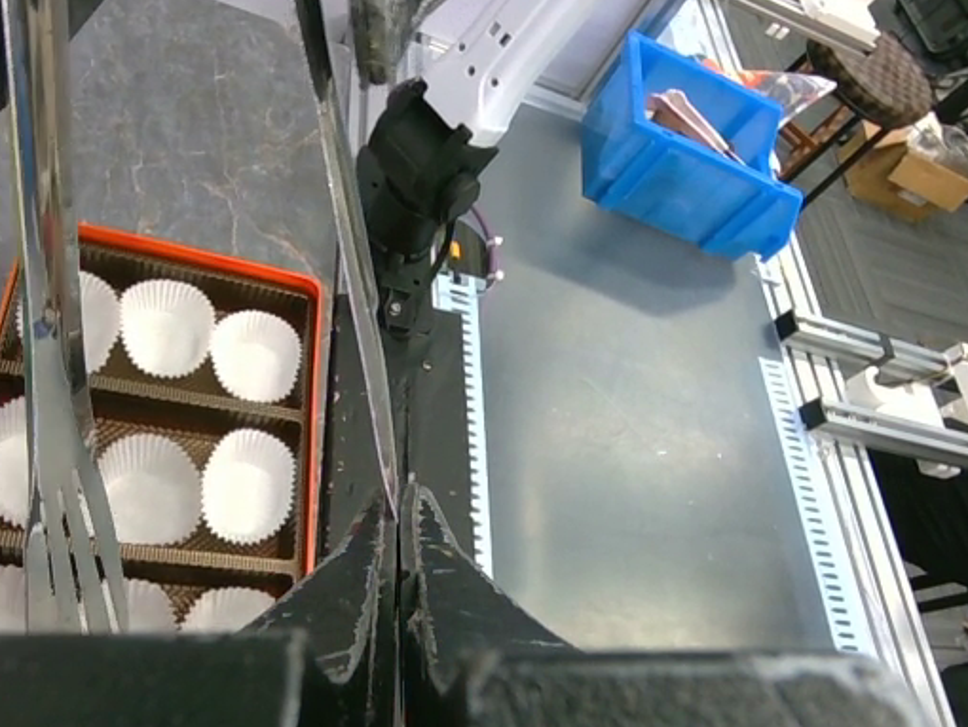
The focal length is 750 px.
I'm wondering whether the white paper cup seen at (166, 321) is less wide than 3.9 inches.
Yes

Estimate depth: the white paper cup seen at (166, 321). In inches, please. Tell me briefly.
The depth is 20 inches.

